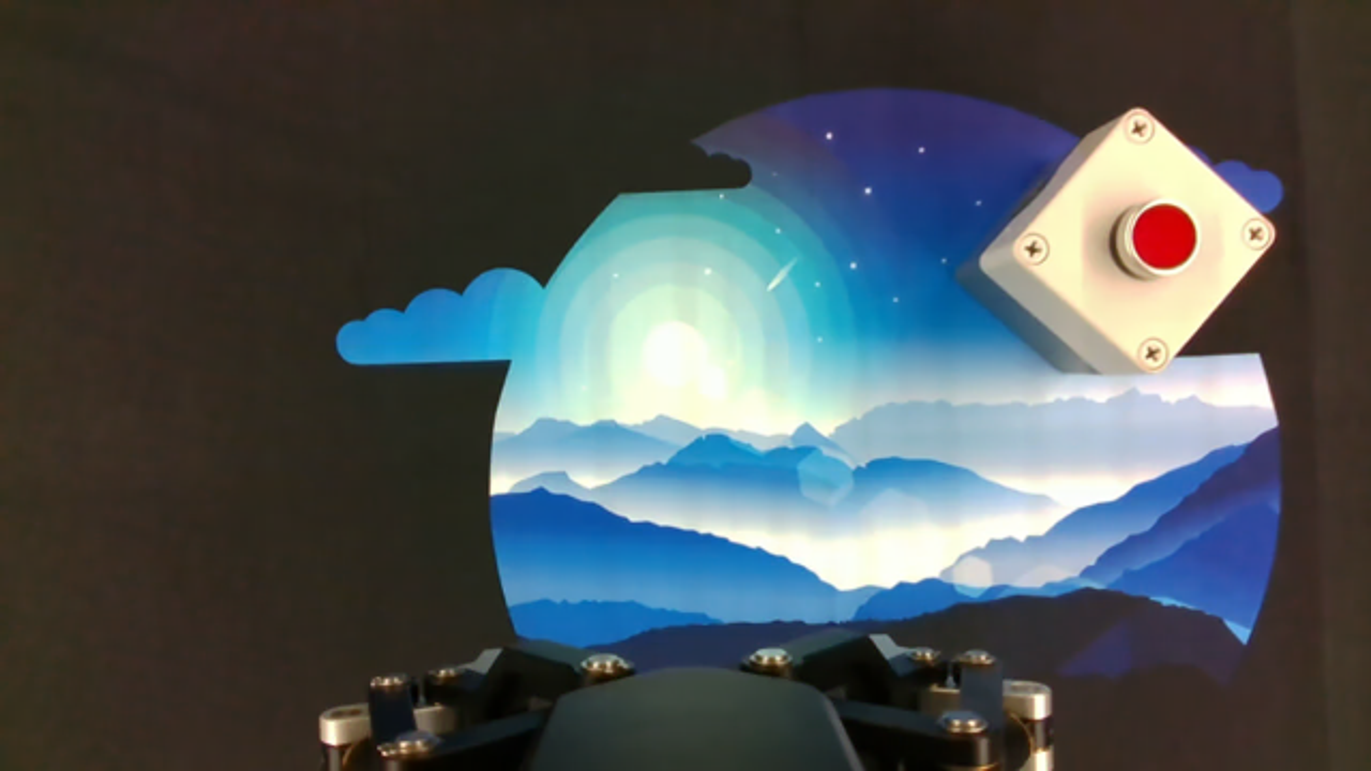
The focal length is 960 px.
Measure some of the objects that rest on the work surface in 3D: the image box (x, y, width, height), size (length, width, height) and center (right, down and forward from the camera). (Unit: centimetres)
1. white red button box: [958, 109, 317, 266], [8.0, 7.8, 9.6], [16.7, -5.3, 39.6] cm

